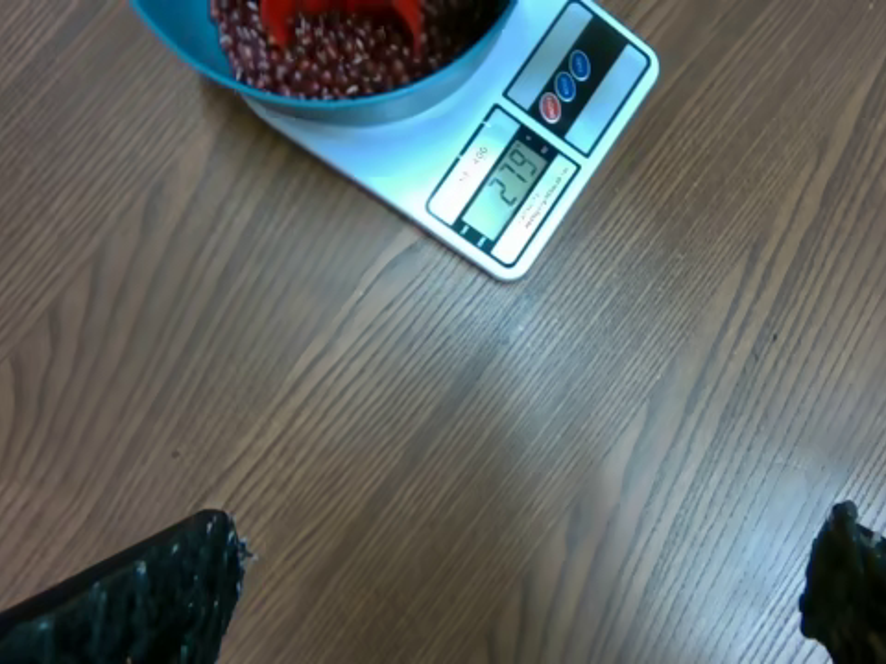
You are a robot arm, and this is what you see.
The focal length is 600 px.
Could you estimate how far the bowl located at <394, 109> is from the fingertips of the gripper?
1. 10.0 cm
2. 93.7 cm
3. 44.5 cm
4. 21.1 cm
4

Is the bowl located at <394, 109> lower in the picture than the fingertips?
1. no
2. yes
1

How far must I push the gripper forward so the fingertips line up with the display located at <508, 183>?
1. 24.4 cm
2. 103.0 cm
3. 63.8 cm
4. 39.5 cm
1

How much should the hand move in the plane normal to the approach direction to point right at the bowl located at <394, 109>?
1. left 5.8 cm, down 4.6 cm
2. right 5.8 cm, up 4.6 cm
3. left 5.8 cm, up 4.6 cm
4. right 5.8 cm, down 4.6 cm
3

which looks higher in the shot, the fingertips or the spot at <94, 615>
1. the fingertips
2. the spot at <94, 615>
1

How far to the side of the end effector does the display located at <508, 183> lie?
Left 1.3 cm.

